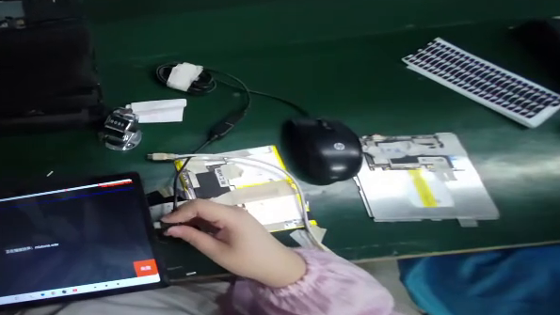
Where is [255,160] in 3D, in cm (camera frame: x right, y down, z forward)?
(-2.7, 0.3, 41.0)

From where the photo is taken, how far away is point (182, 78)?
405mm

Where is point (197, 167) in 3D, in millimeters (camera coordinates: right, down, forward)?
(-87, 14, 371)

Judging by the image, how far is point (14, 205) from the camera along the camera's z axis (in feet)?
0.686

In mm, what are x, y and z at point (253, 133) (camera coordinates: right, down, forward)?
(-29, -41, 423)

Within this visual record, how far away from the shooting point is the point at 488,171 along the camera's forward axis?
20.68 inches

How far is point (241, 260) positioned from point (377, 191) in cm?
22.6

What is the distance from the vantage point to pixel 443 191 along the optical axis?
0.489 metres

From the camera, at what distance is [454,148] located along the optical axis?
20.67 inches

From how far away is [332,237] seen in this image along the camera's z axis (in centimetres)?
40.8

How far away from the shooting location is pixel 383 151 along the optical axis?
1.566ft

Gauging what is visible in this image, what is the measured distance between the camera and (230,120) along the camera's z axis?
0.415 m

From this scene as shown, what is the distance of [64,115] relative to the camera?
0.295 metres

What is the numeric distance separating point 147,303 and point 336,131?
350 millimetres

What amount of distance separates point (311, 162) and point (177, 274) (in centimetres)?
22.8

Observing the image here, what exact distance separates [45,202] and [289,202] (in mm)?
273
